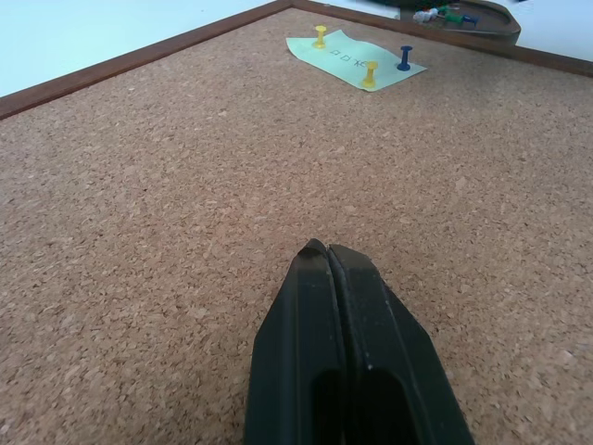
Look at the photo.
1. Is point [359, 208] farther from the camera than point [204, 281]? True or false?
True
2. checking depth order, point [533, 115] or point [510, 294] nearer the camera?
It looks like point [510, 294] is nearer.
3. What distance separates point [197, 93] from the camera? No need to be exact.
Maybe 19 cm.
4. What is the depth value of point [176, 122]? No need to be exact.
About 17 cm.
5. Estimate the distance that separates point [510, 294] and point [204, 281]. No need to be exact.
Close to 9 cm.
6. Give me the range from the camera to point [466, 154]. No need to be exact.
Maybe 15 cm.
7. distance from point [466, 154] to point [533, 115]? No need to be exact.
My estimate is 6 cm.
